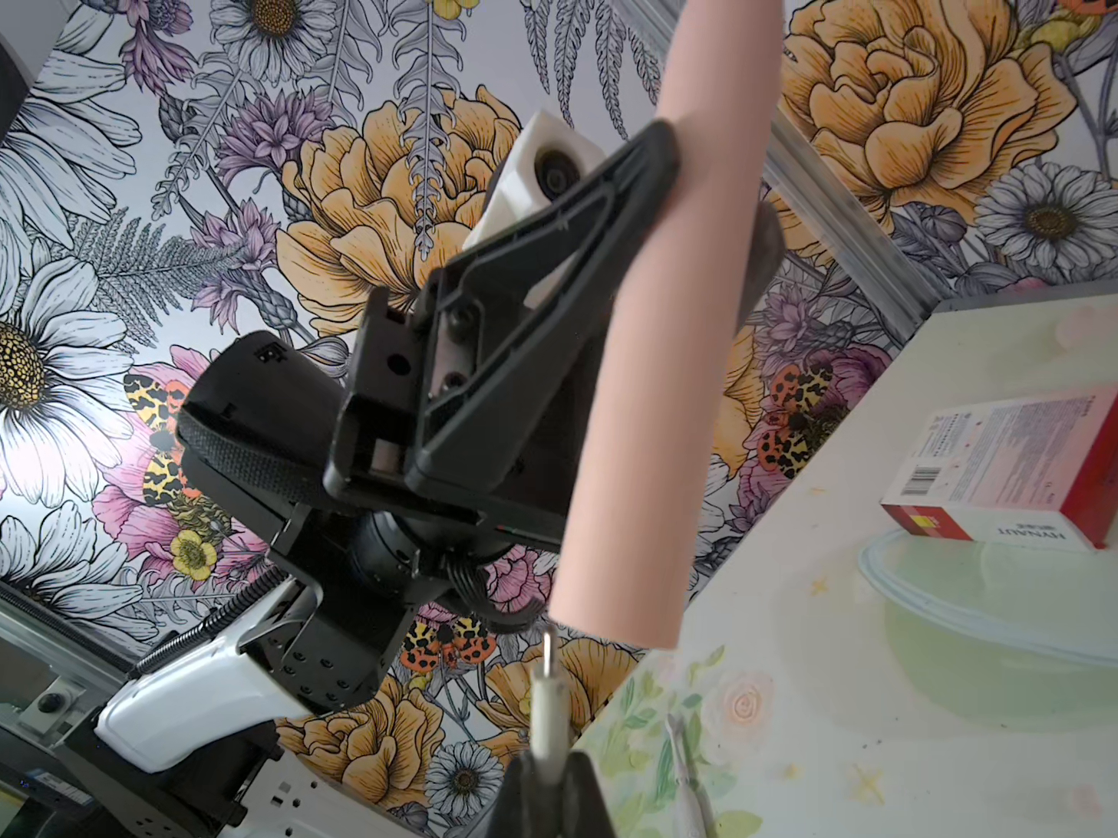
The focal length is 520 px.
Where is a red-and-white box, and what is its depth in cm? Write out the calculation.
Location: (1017, 471)
Edge pixels: (1010, 543), (1022, 398)
Span in pixels = sqrt((1022 - 1010)^2 + (543 - 398)^2) = 145 px
True span: about 10.4 cm
Depth = focal length * true span / span in pixels = 520 * 10.4 / 145 = 37.3 cm
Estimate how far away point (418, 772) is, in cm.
76.0
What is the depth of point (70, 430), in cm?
64.1
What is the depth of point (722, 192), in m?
0.097
